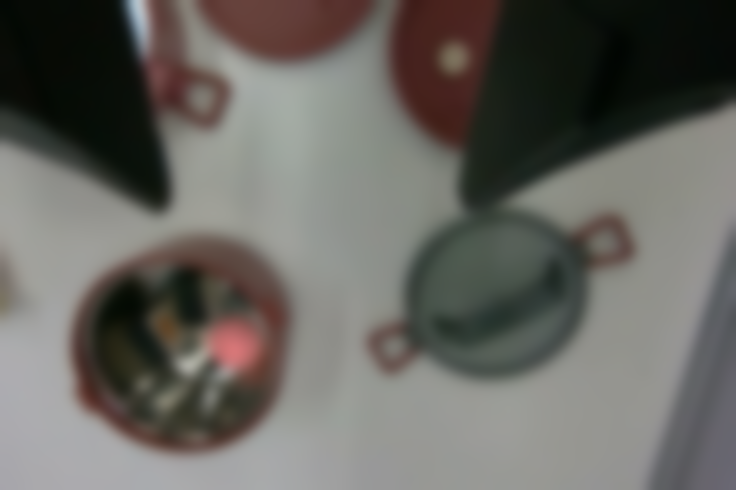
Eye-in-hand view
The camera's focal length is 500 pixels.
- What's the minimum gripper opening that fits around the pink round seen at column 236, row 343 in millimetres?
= 46
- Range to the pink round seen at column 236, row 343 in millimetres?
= 420
